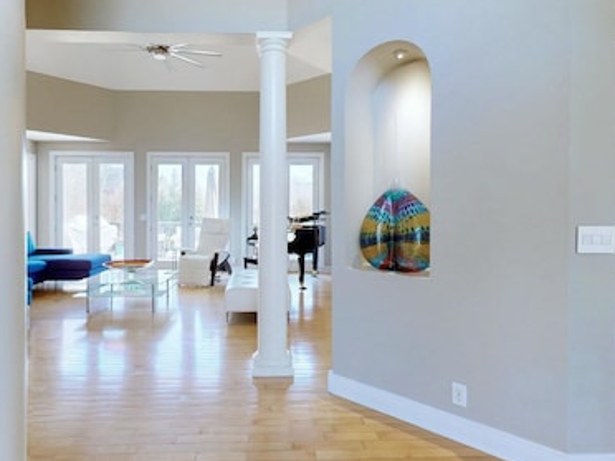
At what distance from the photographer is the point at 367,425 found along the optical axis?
299 cm

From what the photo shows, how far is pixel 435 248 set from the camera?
2.90m

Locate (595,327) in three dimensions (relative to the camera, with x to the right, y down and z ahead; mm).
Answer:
(1393, 470, 2485)

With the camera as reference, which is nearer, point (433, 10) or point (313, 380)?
point (433, 10)

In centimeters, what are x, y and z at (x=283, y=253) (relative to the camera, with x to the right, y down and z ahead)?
(-21, 18, 386)

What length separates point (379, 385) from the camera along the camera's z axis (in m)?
3.20

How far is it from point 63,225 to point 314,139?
5077mm

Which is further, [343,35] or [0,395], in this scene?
[343,35]

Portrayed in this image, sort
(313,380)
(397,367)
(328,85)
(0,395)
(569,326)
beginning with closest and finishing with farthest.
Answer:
(0,395) < (569,326) < (397,367) < (313,380) < (328,85)

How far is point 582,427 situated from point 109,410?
106 inches

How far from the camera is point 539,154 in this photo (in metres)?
2.51

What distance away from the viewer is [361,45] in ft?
10.6

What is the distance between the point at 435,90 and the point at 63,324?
453 cm

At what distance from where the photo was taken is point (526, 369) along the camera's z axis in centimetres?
260

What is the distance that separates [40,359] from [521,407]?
3668 millimetres

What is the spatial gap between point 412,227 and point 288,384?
1500 millimetres

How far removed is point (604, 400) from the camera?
250cm

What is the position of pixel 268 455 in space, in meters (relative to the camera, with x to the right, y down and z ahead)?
(-0.22, 1.20, 2.60)

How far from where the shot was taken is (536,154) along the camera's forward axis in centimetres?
252

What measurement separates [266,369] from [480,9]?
285 centimetres

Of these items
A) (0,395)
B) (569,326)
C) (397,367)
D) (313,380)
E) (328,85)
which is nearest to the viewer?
(0,395)

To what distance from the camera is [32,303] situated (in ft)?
20.0

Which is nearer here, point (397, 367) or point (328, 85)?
point (397, 367)
